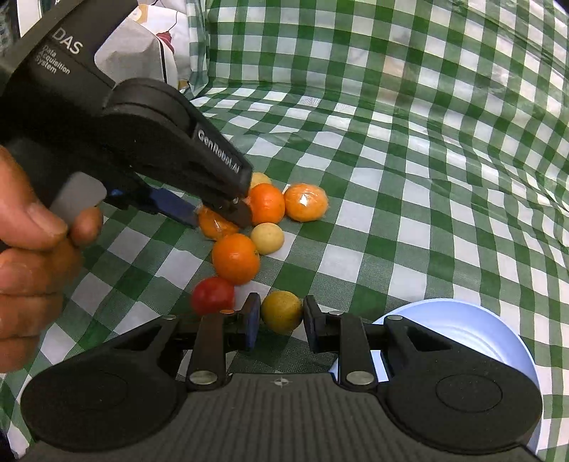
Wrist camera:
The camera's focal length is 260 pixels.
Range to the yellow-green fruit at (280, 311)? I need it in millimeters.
Estimated at 129 millimetres.

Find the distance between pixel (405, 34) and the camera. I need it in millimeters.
I'd say 292 millimetres.

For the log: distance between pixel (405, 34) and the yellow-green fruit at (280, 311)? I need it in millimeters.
Just about 438 millimetres.

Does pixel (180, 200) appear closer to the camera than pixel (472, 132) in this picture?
Yep

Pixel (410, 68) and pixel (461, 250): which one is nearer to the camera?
pixel (461, 250)

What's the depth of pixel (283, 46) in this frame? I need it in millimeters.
It's roughly 372 millimetres from the lens.

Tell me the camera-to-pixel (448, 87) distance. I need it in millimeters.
Around 318 millimetres.

